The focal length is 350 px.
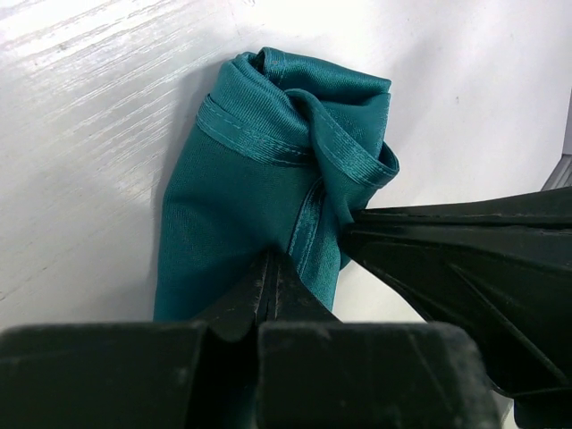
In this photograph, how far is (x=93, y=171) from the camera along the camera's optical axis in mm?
100

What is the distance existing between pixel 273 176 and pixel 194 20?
5.4 centimetres

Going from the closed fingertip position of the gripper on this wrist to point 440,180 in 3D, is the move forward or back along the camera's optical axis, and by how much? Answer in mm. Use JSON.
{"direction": "forward", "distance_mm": 105}

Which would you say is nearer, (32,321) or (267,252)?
(32,321)

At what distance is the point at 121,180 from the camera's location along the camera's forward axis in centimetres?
10.7

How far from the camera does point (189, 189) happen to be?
0.373 ft

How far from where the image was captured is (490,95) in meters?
0.27

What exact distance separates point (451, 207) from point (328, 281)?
54mm

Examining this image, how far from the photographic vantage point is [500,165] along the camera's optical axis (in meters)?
0.34

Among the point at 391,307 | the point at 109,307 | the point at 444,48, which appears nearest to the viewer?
the point at 109,307

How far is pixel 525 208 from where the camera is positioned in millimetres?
99

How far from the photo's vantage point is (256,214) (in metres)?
0.12

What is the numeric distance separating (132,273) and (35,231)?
0.03 m

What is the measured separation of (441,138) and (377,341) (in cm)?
23.8

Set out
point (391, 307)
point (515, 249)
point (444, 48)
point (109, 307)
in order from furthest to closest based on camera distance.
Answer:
point (391, 307) > point (444, 48) > point (109, 307) > point (515, 249)

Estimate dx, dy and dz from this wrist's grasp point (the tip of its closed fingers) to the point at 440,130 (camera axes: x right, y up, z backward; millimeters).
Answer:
(108, 76, -84)

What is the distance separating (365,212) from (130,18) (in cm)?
9.2

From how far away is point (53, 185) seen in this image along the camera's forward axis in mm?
95

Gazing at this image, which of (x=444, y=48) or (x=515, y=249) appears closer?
(x=515, y=249)

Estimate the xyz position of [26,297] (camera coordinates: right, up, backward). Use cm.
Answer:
(-7.4, -2.2, -9.8)

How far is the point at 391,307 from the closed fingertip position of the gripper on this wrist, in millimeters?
142

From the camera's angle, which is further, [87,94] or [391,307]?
[391,307]

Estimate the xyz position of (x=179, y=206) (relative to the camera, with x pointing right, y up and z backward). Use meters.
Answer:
(-0.036, 0.004, -0.115)

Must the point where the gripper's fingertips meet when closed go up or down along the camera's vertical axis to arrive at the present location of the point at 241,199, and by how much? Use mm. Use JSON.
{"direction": "up", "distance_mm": 23}

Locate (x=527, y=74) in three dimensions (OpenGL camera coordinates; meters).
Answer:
(0.221, 0.134, -0.320)

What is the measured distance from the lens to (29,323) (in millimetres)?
100

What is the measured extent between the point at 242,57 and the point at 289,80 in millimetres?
19
